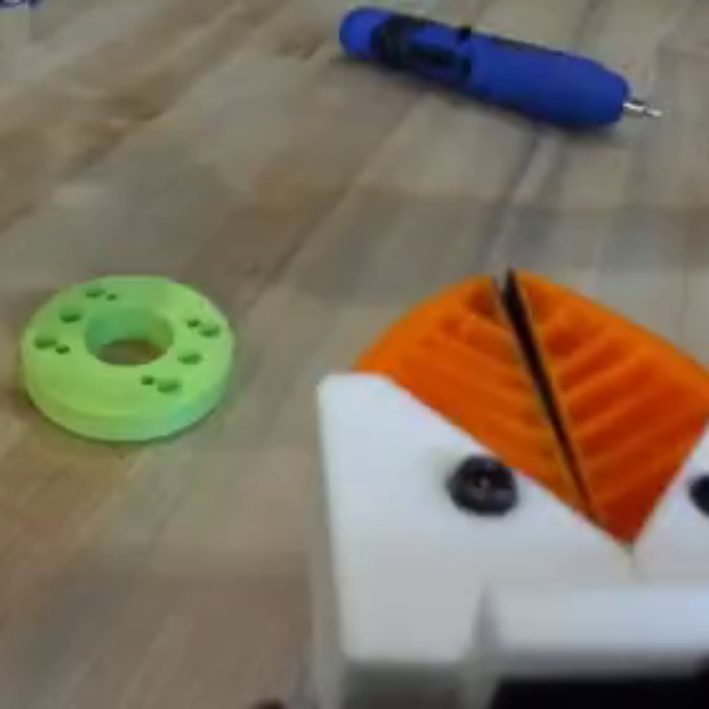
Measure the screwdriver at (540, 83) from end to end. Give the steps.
Physical size ≈ 23.2 cm
Endpoints: (339, 33), (658, 113)
Size in pixels = sqrt((658 - 339)^2 + (113 - 33)^2) = 329 px
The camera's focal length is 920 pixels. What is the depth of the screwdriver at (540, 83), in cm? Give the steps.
Distance from the camera = focal length * physical size / size in pixels = 920 * 23.2 / 329 = 64.9 cm
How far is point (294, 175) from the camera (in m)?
0.544
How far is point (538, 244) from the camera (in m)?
0.511
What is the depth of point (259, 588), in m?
0.322
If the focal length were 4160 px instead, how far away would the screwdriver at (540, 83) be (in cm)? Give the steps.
Distance from the camera = focal length * physical size / size in pixels = 4160 * 23.2 / 329 = 293.3 cm
